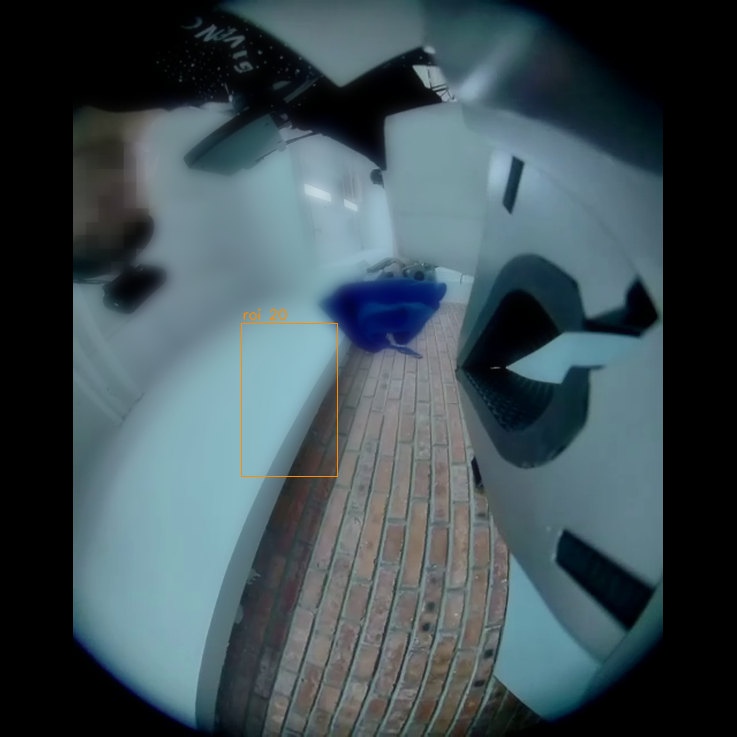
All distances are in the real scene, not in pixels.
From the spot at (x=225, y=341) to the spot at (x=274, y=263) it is 1.155 m.
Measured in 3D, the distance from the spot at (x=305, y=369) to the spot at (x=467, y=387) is 0.704 m.
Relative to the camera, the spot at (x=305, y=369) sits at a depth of 0.713 m.
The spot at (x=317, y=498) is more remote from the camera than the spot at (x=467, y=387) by 0.357 m.
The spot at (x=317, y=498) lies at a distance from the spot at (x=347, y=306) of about 0.551 m.
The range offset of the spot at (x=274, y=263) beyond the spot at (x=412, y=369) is 0.787 m.
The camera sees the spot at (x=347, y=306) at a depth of 0.177 m.
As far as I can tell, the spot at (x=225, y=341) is 1.061 m from the camera.
